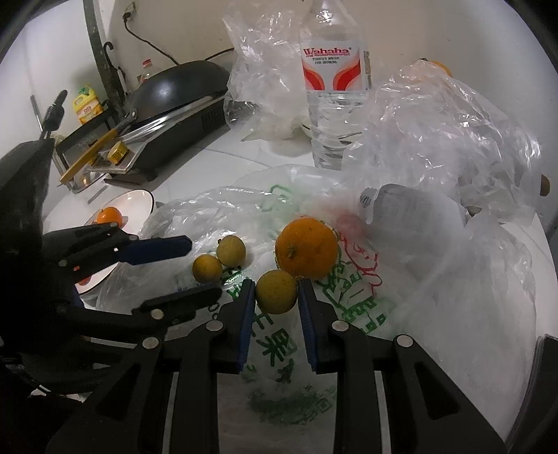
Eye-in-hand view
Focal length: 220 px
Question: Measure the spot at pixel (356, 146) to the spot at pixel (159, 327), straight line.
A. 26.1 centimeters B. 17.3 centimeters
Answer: B

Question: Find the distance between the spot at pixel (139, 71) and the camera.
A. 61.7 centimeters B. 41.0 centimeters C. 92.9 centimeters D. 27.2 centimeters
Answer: A

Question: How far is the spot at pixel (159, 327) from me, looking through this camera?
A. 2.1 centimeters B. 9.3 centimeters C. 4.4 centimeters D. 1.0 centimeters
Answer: B

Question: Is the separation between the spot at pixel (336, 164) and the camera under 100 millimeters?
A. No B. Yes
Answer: A

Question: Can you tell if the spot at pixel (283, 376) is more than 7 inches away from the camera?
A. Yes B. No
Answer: B

